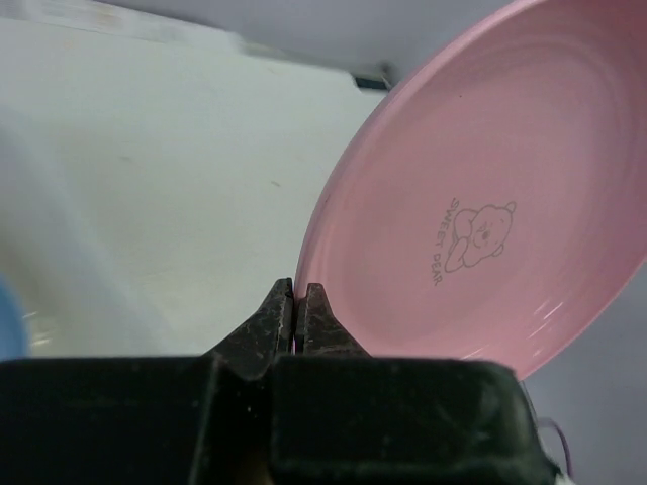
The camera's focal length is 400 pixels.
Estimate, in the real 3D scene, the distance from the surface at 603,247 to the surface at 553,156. 65 millimetres
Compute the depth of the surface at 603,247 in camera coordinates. 203 millimetres
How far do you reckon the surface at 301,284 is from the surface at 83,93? 449 millimetres
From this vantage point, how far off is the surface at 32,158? 395 millimetres
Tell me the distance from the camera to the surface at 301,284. 131 millimetres
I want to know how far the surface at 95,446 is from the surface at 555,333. 244 millimetres
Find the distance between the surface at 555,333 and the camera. 219 millimetres
